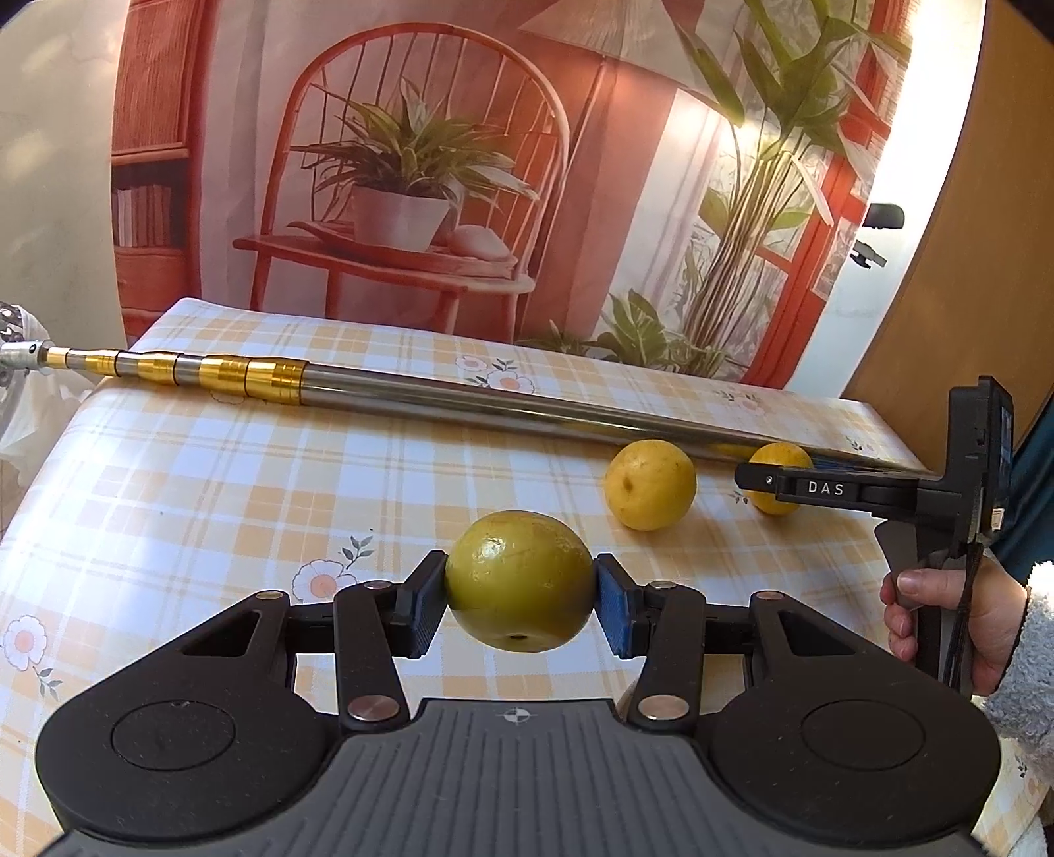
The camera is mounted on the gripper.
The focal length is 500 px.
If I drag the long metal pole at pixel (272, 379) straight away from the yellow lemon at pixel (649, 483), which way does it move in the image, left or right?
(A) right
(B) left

B

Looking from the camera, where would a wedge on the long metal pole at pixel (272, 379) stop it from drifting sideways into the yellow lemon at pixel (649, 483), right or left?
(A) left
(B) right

B

